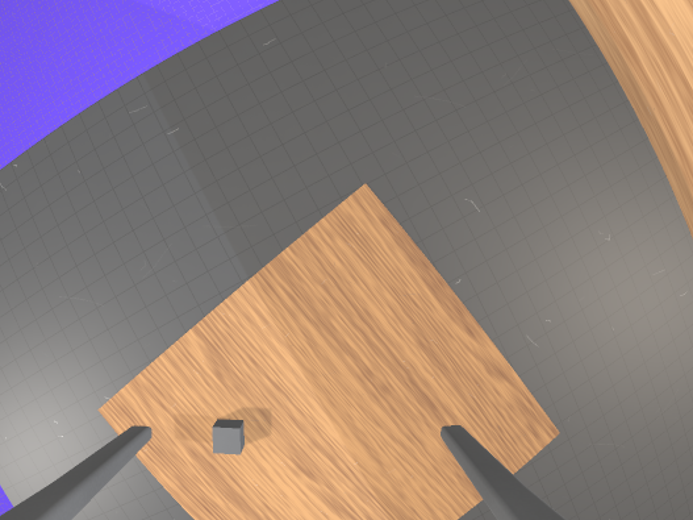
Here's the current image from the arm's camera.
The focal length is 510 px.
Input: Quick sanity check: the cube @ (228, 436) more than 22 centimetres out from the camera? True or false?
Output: True
